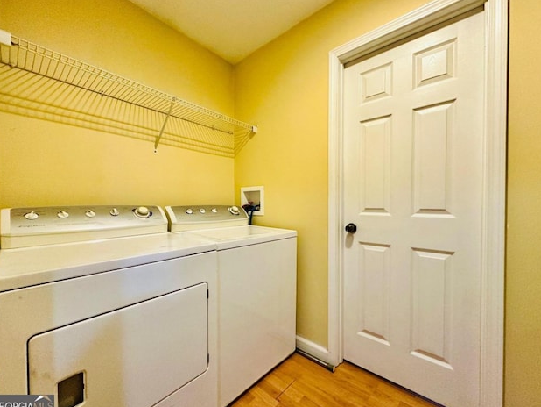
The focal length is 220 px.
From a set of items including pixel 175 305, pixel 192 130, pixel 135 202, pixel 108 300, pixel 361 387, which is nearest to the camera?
pixel 108 300

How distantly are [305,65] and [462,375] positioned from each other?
2.05 meters

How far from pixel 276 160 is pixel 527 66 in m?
1.35

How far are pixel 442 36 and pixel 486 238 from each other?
3.36 ft

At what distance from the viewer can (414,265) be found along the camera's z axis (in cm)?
121

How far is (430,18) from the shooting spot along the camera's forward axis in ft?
3.65

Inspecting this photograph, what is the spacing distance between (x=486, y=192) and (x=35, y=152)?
2.24 meters

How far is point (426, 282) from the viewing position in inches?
46.2

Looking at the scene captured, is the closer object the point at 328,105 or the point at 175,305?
the point at 175,305

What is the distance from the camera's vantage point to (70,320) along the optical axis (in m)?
0.67

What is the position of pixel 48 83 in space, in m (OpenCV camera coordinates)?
(-1.23, -0.66, 1.22)

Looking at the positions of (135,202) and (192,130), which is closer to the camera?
(135,202)

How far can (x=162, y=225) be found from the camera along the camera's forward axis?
1.35m

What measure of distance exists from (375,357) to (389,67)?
5.77ft

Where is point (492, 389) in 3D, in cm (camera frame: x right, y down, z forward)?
(98, 82, 95)

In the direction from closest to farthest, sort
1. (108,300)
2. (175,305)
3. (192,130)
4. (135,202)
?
(108,300) < (175,305) < (135,202) < (192,130)

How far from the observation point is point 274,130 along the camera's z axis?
178 centimetres

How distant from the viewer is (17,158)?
3.67ft

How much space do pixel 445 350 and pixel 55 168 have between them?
2.31m

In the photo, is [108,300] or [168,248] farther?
[168,248]

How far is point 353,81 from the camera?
1430 mm

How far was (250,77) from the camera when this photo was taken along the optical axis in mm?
1966

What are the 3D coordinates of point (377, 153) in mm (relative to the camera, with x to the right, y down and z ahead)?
(658, -302, 1333)
